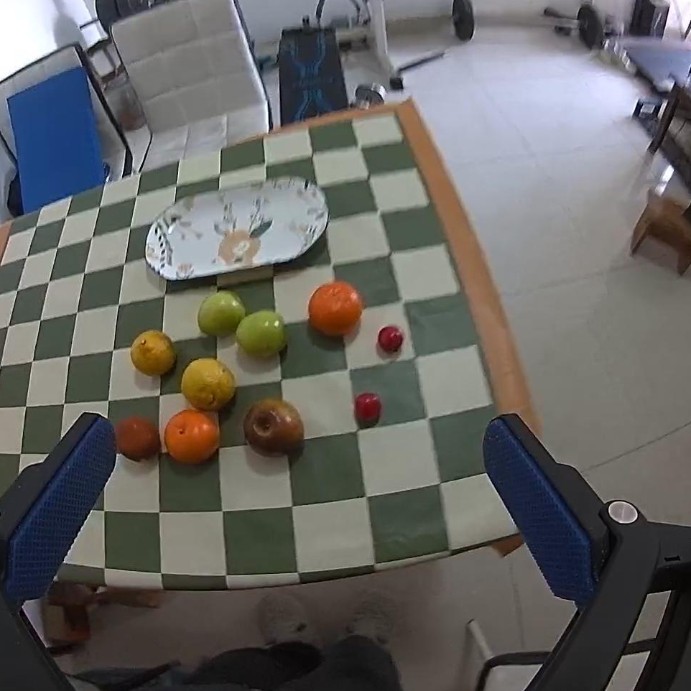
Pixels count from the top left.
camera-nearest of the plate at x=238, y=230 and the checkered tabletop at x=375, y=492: checkered tabletop
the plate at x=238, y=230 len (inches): 11.3
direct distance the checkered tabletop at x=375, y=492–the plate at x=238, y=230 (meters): 0.429
